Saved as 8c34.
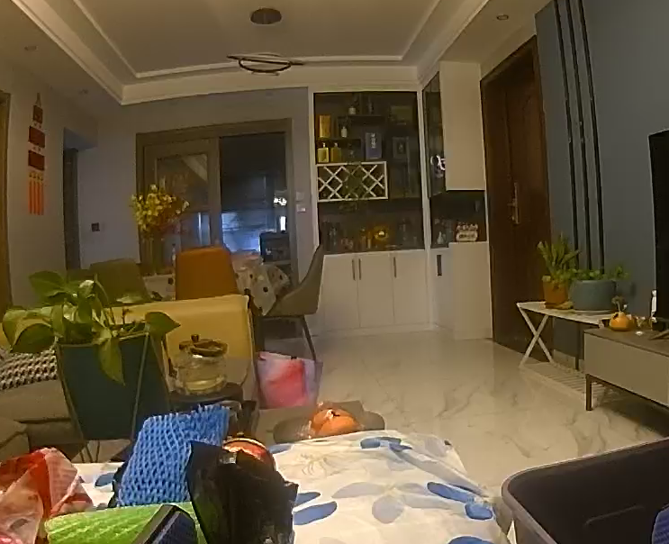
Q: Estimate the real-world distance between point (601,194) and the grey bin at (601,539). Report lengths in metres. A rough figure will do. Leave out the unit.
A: 2.7
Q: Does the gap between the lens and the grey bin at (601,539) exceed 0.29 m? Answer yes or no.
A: Yes
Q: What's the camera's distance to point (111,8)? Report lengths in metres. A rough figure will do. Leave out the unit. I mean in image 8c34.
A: 3.3
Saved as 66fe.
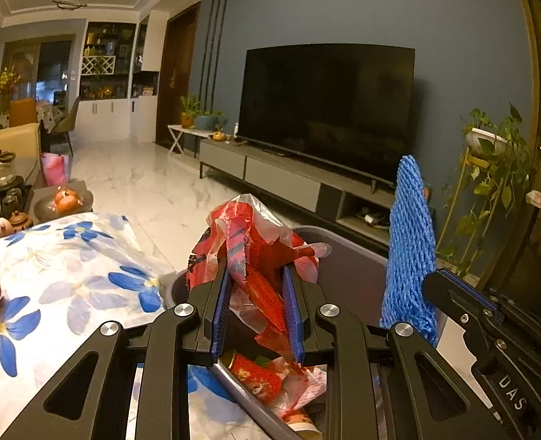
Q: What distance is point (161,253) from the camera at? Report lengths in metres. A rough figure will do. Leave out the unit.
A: 1.2
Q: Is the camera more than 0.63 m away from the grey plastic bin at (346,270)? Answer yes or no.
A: No
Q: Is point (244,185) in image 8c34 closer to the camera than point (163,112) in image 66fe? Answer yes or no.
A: No
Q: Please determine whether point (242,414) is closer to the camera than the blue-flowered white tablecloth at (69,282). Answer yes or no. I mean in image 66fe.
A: Yes
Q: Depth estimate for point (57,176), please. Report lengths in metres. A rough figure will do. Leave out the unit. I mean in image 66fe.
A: 1.3
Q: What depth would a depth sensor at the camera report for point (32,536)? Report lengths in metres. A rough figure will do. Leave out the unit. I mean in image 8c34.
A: 0.3
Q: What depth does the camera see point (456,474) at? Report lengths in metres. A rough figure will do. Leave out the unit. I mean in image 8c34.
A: 0.5
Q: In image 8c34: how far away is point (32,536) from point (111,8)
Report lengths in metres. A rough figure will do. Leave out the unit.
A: 3.9
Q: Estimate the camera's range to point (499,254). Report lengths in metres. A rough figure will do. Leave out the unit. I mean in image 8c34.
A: 4.3
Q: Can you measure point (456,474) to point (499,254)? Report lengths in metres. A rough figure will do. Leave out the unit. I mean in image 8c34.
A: 4.0
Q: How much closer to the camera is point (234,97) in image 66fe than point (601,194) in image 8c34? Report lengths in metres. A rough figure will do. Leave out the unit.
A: 0.5
